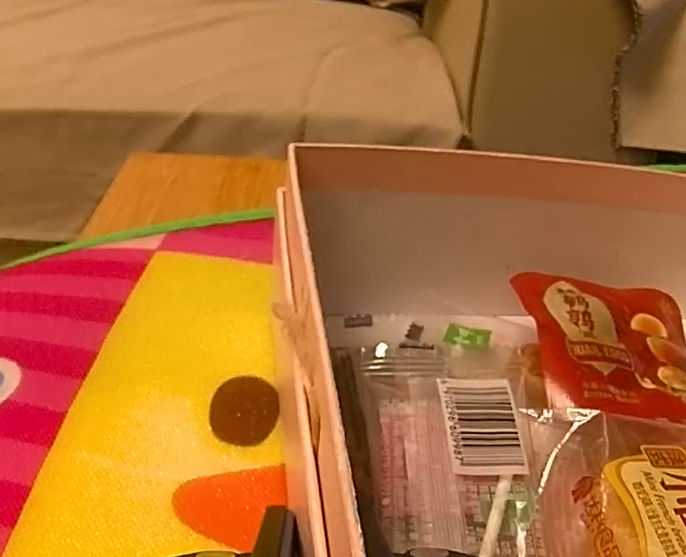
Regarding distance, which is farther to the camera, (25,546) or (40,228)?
(40,228)

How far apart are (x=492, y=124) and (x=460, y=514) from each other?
2.095 feet

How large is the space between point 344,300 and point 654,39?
1.956 feet

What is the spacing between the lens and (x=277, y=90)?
29.39 inches

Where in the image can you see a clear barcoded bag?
[455, 446]

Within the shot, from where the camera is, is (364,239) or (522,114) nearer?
(364,239)

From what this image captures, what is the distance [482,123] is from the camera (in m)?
0.737

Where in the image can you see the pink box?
(314, 332)

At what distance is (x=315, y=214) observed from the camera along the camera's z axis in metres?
0.227

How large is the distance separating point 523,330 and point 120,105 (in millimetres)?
600

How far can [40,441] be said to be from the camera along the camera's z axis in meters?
0.182

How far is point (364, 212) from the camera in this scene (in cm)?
22.9

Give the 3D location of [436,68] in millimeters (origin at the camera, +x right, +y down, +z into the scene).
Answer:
(113, -256, 834)

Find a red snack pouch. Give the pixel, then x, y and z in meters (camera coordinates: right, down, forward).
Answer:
[602, 342], at (0.079, 0.018, 0.205)

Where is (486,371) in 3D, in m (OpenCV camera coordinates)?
(0.040, 0.025, 0.192)

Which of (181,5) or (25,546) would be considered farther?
(181,5)

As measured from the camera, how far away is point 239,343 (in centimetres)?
23.6

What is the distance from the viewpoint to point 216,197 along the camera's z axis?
34.5 cm

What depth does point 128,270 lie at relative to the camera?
0.263 meters

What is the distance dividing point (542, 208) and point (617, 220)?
0.102ft
